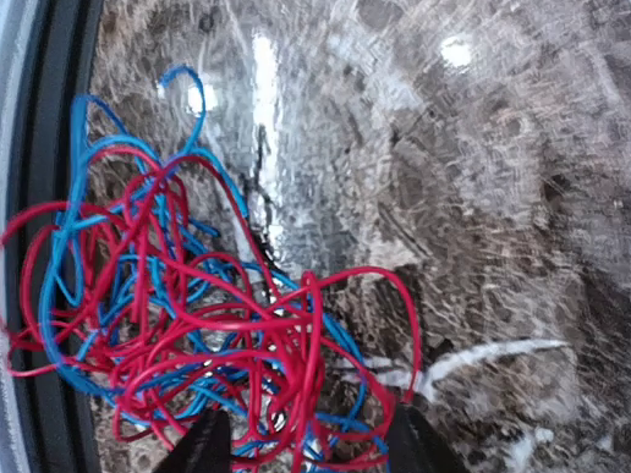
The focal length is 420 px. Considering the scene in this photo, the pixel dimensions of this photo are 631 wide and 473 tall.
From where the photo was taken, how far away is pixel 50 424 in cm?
16.0

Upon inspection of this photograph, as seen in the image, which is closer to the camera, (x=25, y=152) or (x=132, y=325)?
(x=132, y=325)

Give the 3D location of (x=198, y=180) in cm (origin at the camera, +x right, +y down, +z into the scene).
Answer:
(-4.2, -2.0, 14.4)

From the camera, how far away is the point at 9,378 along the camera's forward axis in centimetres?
16.7

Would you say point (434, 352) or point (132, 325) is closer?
point (434, 352)

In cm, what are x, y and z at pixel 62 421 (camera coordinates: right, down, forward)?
(-11.7, 8.8, 15.8)

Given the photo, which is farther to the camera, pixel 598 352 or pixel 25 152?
pixel 25 152

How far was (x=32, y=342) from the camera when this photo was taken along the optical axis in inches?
6.41

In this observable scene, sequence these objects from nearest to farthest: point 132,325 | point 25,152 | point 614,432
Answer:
point 614,432 → point 132,325 → point 25,152

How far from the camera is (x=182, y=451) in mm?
75

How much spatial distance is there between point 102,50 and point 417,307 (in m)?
0.17

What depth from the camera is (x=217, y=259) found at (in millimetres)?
138

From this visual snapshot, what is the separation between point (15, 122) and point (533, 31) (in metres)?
0.24

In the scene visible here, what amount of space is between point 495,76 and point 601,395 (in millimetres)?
109

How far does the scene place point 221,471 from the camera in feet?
0.28

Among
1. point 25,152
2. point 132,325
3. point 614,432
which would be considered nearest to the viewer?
point 614,432

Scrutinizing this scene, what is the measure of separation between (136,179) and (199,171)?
2.3cm

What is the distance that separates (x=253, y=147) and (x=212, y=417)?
0.09 meters

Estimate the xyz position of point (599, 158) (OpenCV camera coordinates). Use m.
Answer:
(0.091, -0.024, 0.111)

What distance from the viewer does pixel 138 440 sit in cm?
14.7

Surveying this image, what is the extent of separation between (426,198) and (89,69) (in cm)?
15.7

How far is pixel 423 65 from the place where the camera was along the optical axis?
12.6 centimetres

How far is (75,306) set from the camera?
0.508 ft
